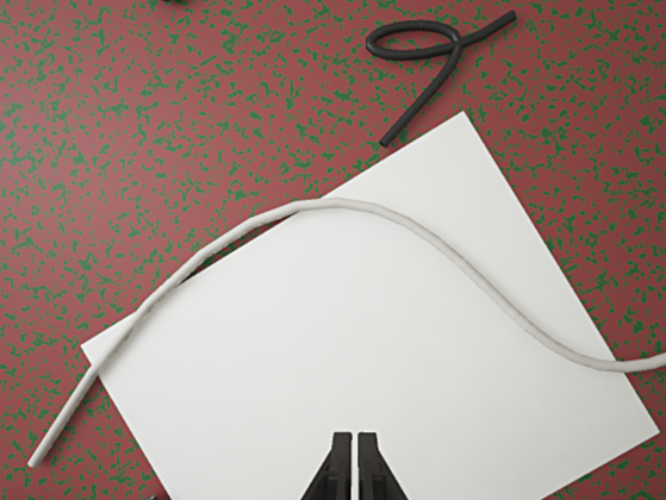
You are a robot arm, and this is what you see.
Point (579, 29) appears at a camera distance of 227 mm.
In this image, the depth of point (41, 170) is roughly 247 mm.
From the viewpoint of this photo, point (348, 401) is 230 mm away.
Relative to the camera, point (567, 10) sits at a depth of 228 mm.
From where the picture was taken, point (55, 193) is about 246 mm away.
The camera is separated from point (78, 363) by 243 mm.
